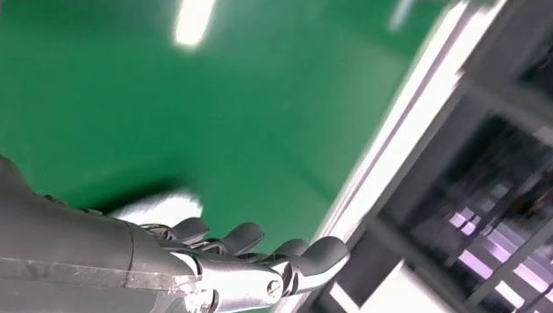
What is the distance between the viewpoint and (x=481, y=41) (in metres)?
2.268

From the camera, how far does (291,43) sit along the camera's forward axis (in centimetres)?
41.7

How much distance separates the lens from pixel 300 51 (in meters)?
0.436

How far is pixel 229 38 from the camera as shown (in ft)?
1.163

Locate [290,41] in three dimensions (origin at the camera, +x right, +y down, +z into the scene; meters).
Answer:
(0.014, -0.124, 0.413)

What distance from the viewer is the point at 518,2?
213.7 cm

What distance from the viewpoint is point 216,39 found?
34.6 cm

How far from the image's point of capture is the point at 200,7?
1.025 feet

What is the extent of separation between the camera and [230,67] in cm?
38.0

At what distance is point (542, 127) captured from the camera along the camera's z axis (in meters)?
2.109
